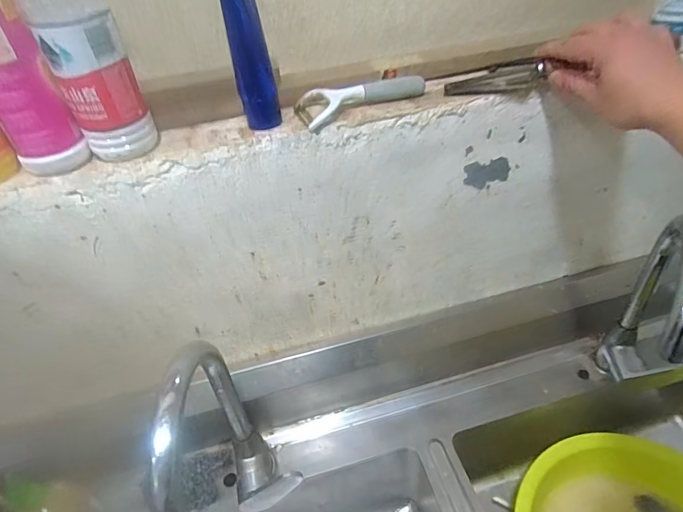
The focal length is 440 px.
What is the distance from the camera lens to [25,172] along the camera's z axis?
420mm

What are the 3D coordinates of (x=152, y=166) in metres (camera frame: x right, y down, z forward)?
(-0.186, -0.088, 0.433)

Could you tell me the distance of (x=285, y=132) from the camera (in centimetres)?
44.8

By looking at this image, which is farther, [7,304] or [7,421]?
[7,421]

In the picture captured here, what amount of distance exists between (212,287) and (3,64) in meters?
0.294

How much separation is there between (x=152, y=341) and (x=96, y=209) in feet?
0.672

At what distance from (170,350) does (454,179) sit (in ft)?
1.418

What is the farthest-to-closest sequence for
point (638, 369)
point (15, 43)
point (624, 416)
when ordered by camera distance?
point (624, 416) → point (638, 369) → point (15, 43)

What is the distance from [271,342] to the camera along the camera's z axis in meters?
0.639

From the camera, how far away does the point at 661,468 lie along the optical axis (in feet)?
2.301

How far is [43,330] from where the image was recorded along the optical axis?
511 mm

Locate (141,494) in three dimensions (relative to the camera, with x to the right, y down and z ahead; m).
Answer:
(-0.279, 0.334, 0.615)

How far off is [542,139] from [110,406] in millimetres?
652

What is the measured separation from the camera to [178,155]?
435 mm

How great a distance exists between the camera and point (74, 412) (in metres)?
0.568

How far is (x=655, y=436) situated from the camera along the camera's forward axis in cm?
84.8

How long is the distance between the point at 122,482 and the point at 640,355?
0.760 m

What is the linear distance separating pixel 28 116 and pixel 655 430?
3.610 ft

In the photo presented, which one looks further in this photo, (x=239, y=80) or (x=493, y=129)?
(x=493, y=129)

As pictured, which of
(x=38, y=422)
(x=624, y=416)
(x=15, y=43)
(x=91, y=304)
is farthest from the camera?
(x=624, y=416)

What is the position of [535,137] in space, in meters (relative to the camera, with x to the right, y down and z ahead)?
(0.230, -0.141, 0.524)

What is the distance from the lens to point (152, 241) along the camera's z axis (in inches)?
18.84

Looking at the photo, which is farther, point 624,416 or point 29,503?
point 624,416
